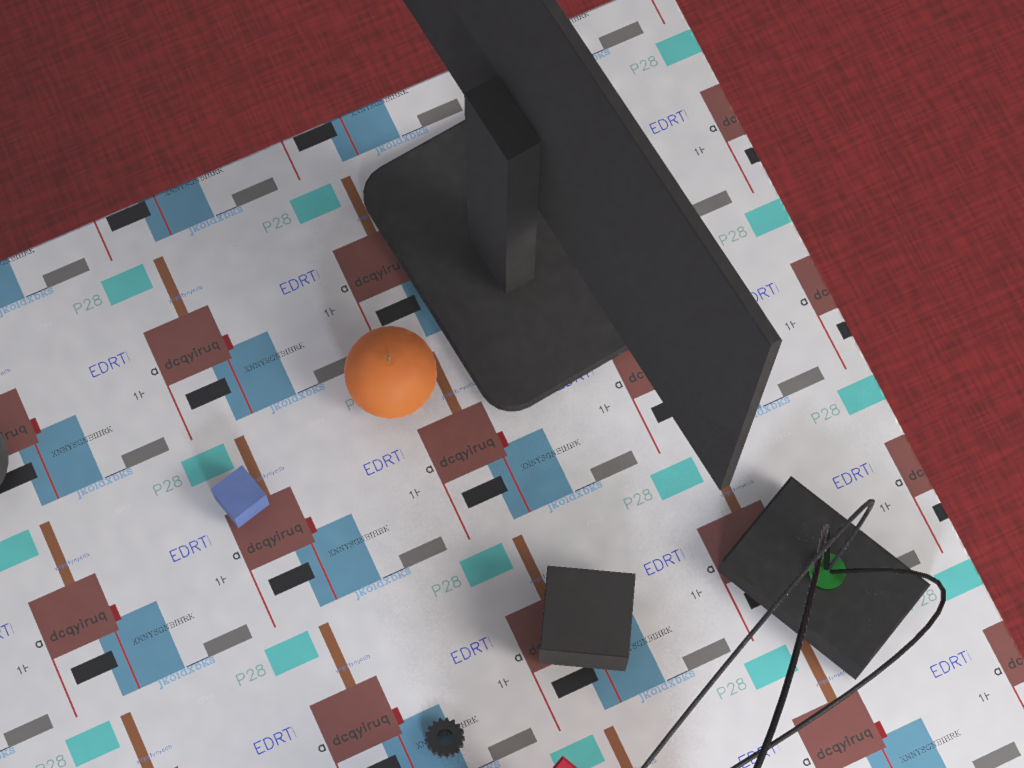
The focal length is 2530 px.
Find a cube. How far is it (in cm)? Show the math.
Pixel: (240, 496)
Edge pixels: (226, 478), (254, 515)
Apparent size = sqrt((254 - 226)^2 + (515 - 478)^2) = 46 px
Actual size ≈ 3.4 cm
Distance = focal length * actual size / apparent size = 2530 * 3.4 / 46 = 187.0 cm
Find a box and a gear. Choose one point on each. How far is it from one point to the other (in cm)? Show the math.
Box: pixel (587, 618), depth ≈ 178.2 cm
Gear: pixel (437, 731), depth ≈ 180.1 cm
Gap in the image plane ≈ 13.4 cm
Depth gap = 180.1 - 178.2 = 1.9 cm
Distance = sqrt(gap in the image plane^2 + depth gap^2) = sqrt(13.4^2 + 1.9^2) = 13.5 cm
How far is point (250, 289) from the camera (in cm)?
190.7
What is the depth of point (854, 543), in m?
1.819
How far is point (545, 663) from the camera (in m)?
1.825
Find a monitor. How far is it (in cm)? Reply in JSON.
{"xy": [598, 213], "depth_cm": 160.7}
